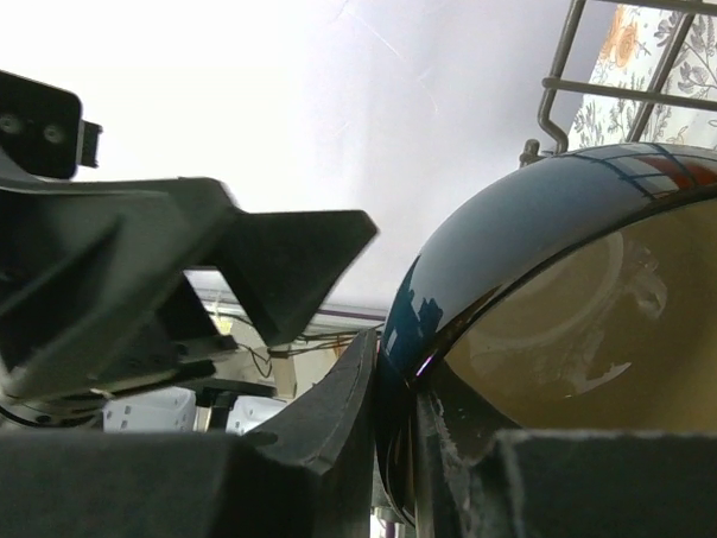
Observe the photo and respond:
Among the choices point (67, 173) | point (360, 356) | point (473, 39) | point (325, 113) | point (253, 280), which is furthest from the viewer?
point (325, 113)

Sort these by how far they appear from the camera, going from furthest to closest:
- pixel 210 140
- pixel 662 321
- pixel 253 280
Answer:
pixel 210 140
pixel 253 280
pixel 662 321

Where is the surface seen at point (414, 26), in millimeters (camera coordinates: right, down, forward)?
(50, -211, 446)

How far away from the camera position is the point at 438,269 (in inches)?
4.10

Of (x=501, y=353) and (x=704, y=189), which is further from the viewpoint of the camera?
(x=501, y=353)

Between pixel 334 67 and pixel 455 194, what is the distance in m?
0.190

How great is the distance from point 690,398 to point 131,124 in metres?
0.566

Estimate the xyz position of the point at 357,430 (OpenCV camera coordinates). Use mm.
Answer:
(0, 24, 77)

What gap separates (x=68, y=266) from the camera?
154mm

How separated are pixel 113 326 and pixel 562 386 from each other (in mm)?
132

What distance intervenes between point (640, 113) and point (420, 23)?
227 millimetres

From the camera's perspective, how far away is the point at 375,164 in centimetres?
55.8

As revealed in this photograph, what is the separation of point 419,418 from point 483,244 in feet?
0.115

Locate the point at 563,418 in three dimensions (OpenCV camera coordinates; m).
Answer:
(0.064, 0.047, 0.154)

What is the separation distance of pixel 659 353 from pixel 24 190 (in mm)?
194

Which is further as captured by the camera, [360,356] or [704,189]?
[360,356]

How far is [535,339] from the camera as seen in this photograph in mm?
146

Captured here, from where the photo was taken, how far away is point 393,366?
0.102 metres

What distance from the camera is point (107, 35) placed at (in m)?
0.491

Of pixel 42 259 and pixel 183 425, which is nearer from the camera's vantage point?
pixel 42 259

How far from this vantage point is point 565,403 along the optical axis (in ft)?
0.501

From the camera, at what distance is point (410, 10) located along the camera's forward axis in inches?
17.20

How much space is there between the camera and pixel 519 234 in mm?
92
